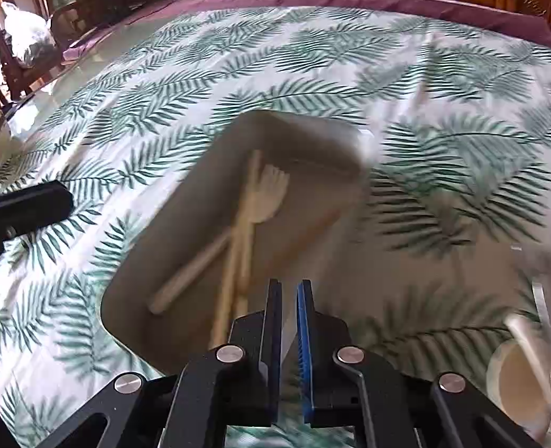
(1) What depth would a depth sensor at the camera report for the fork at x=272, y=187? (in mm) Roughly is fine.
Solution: 260 millimeters.
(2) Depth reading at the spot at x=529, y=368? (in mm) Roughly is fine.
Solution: 139 millimeters.
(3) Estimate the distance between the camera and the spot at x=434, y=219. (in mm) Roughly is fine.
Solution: 234 millimeters.
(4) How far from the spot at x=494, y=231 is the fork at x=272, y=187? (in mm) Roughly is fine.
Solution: 185 millimeters.
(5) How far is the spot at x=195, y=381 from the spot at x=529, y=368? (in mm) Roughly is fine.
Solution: 193 millimeters.
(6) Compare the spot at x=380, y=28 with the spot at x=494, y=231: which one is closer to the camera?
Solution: The spot at x=494, y=231.
